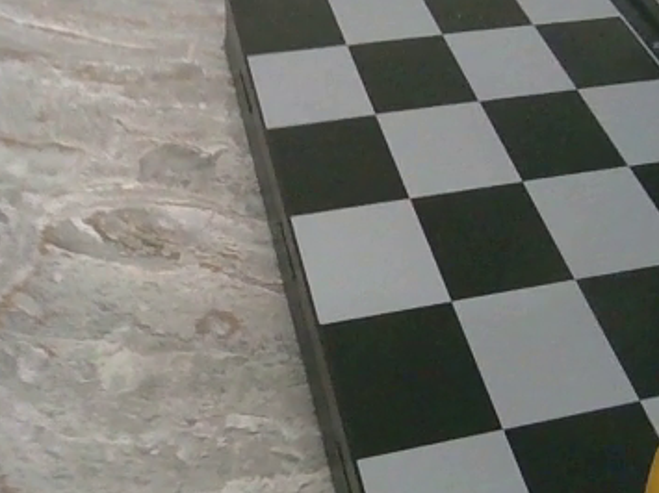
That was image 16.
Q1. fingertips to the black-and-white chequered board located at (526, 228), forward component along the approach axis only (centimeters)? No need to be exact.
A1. 14

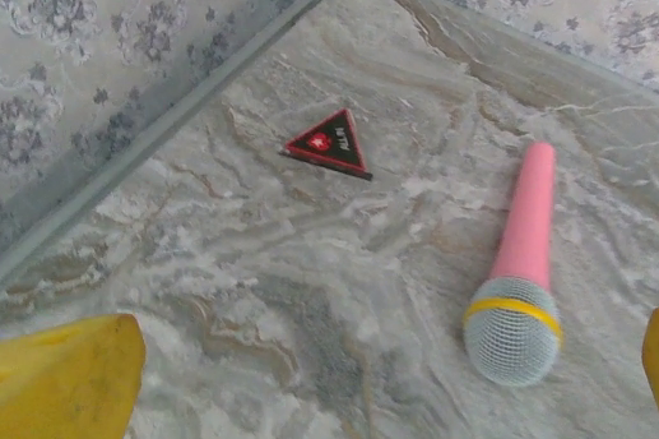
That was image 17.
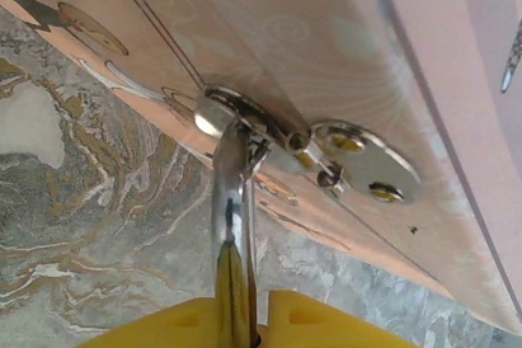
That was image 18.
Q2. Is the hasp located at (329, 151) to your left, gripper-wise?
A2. no

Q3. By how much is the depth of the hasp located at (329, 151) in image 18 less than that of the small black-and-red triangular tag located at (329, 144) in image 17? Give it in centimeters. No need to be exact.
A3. 28

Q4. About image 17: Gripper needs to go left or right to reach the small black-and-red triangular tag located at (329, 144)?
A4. left

